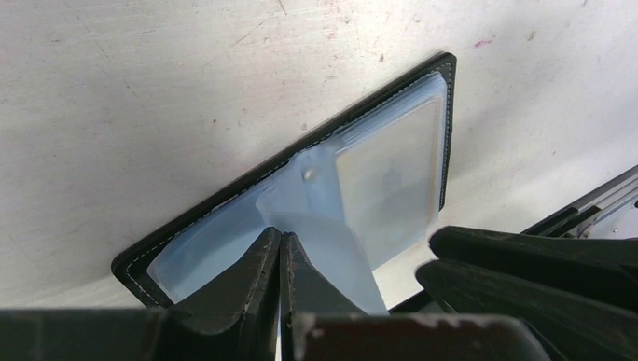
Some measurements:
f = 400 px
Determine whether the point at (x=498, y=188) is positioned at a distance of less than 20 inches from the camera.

yes

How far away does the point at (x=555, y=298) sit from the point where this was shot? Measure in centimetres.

Estimated at 13.6 centimetres.

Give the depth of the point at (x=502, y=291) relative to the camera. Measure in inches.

Its depth is about 5.6 inches.

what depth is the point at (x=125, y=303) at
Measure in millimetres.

Close to 144 millimetres.

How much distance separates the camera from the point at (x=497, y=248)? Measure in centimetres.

Approximately 15.8 centimetres.

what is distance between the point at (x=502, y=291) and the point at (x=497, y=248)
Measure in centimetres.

They're about 2.2 centimetres apart.

